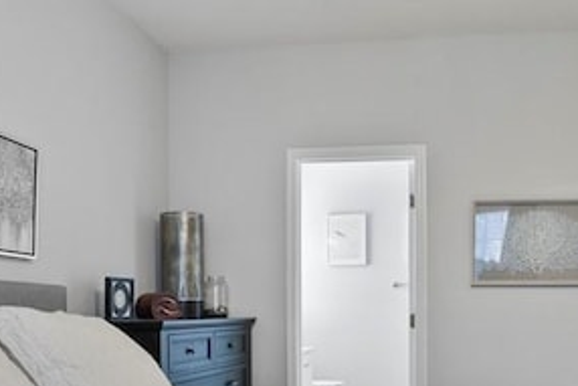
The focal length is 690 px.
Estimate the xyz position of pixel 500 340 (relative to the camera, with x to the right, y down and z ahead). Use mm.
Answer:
(1197, 835, 3727)

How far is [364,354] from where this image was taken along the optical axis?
547cm

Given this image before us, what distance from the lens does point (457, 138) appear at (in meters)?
3.90

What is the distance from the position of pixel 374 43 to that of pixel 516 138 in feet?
3.29

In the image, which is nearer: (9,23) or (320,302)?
(9,23)

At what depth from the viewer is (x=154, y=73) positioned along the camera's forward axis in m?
4.20

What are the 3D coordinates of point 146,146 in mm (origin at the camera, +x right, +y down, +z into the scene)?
(-784, -254, 4030)

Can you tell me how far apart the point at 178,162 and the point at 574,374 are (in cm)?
264

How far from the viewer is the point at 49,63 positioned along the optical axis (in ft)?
10.0

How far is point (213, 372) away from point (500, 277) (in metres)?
1.65

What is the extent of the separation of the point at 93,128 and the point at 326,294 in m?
2.74

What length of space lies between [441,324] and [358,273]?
1755 mm

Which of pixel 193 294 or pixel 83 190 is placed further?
pixel 193 294

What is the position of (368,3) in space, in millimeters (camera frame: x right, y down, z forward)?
(417, -959, 3521)

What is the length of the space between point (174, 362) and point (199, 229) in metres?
1.04

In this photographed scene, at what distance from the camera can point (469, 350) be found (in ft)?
12.3

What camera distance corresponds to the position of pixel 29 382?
1729mm

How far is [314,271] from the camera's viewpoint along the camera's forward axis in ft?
18.6

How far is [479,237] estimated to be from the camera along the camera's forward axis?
3808mm

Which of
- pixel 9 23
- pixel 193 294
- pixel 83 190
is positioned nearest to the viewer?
pixel 9 23

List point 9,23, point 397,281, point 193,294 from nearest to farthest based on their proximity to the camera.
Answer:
1. point 9,23
2. point 193,294
3. point 397,281

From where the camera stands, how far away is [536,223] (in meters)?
3.74
